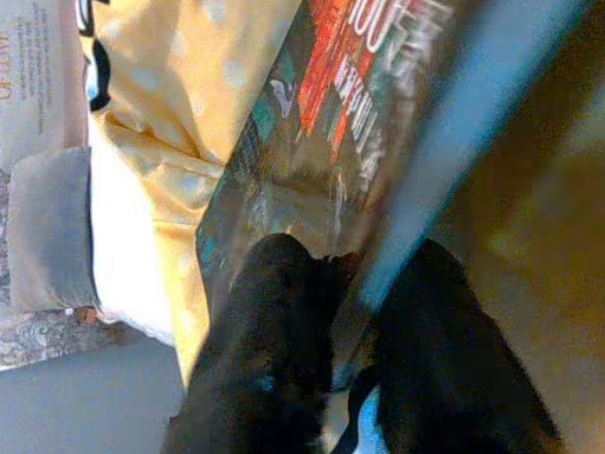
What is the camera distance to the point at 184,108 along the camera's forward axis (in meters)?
0.219

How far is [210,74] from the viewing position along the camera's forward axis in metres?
0.203

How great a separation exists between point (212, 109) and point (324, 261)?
14.7cm

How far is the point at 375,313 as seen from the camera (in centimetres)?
7.4

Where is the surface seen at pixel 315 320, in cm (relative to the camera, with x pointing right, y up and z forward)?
(0.2, -1.3, 6.8)

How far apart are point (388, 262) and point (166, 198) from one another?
0.618 feet

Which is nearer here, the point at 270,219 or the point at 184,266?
the point at 270,219

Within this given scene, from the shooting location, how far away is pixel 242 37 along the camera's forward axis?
0.185 meters

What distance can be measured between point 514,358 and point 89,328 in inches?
51.31

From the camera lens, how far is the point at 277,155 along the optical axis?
0.508 feet

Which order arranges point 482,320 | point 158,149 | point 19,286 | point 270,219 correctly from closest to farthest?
point 482,320
point 270,219
point 158,149
point 19,286

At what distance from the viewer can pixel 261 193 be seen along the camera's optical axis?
0.166m

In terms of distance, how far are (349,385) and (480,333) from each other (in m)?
0.025

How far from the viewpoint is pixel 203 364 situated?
0.066 metres

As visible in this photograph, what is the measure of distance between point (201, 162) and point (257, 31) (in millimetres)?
74

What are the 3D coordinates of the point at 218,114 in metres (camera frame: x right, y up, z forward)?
(-0.036, 0.049, 0.210)

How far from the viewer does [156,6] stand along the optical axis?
0.647 feet

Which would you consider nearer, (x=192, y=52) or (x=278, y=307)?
(x=278, y=307)

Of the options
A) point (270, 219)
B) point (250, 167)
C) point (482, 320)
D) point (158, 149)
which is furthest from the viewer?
point (158, 149)

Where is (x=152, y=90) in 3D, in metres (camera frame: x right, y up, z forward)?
(-0.068, 0.062, 0.218)

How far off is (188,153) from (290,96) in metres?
0.088

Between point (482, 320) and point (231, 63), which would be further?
point (231, 63)

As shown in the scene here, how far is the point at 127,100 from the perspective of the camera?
0.219 metres
